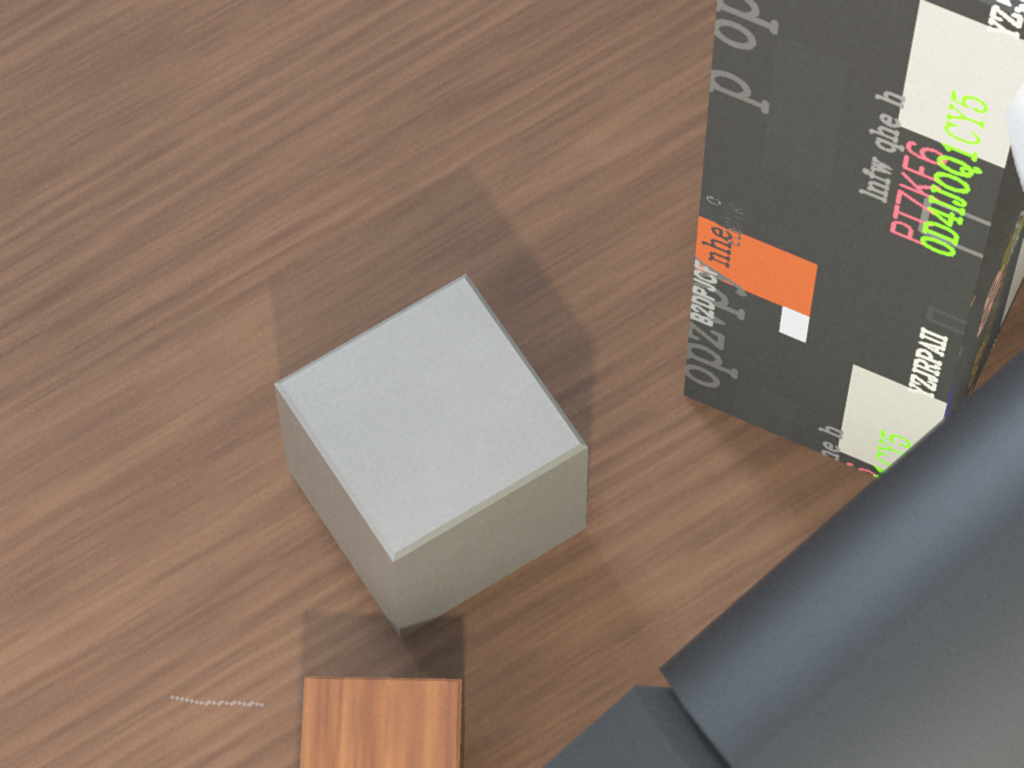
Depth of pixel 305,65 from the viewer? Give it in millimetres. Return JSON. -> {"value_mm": 852}
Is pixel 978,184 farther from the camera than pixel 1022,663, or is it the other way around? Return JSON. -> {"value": "pixel 978,184"}
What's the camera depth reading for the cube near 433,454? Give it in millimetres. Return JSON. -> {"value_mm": 762}
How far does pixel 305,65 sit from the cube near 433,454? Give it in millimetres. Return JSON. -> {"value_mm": 129}
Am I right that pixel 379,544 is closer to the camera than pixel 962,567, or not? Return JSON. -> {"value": false}
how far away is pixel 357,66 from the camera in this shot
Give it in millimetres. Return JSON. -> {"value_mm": 852}
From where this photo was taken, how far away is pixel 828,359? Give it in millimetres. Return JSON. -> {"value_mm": 768}
